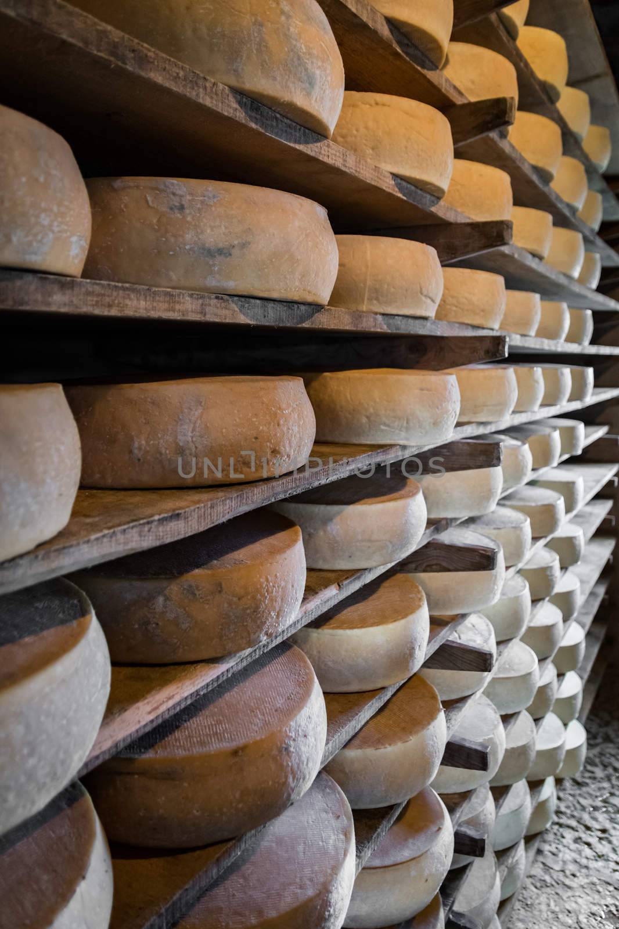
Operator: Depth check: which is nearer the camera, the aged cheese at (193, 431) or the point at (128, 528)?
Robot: the point at (128, 528)
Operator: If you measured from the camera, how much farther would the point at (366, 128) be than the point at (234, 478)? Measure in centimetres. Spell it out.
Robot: thirty-four centimetres
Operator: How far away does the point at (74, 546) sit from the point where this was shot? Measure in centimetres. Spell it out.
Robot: ninety-six centimetres
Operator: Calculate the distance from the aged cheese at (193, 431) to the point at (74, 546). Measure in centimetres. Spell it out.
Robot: twenty-eight centimetres
